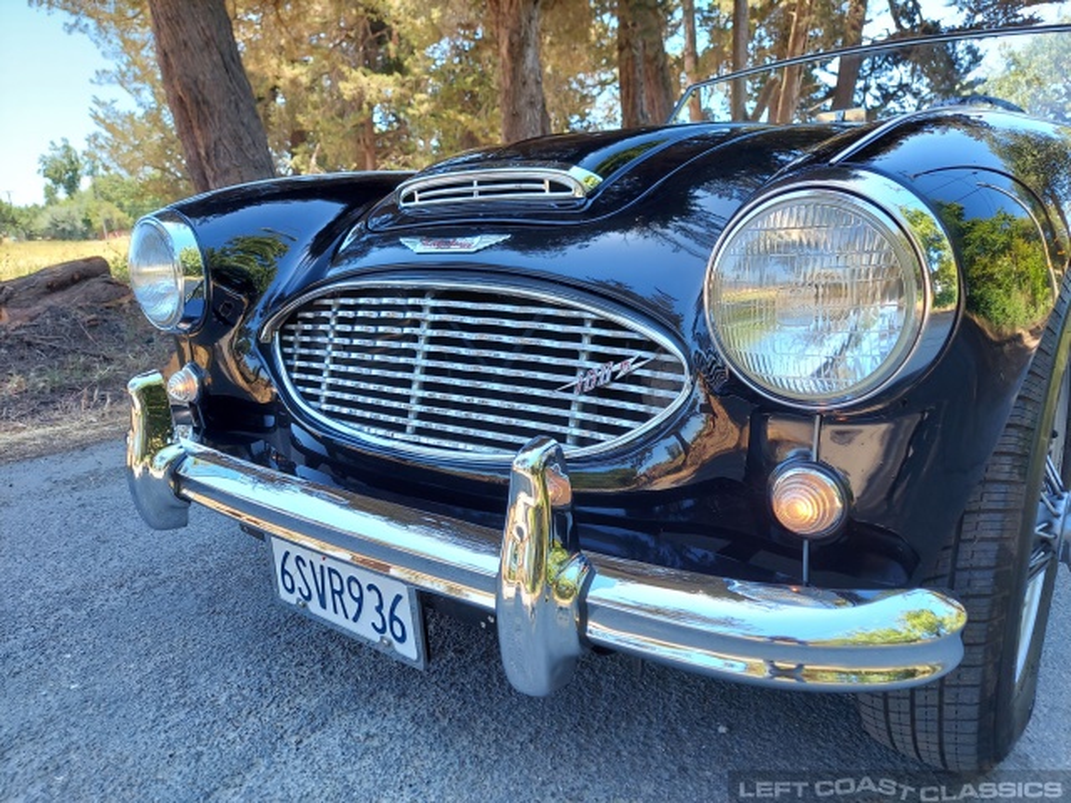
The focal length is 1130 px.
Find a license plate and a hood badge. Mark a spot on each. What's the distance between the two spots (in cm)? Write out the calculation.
License plate: at (350, 599), depth ≈ 147.9 cm
Hood badge: at (452, 245), depth ≈ 149.9 cm
Offset in the image plane ≈ 48.3 cm
Depth offset = 149.9 - 147.9 = 2.0 cm
Distance = √(offset in the image plane² + depth offset²) = √(48.3² + 2.0²) = 48.3 cm
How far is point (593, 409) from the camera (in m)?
1.381
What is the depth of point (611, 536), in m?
1.330
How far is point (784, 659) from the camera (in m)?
1.112
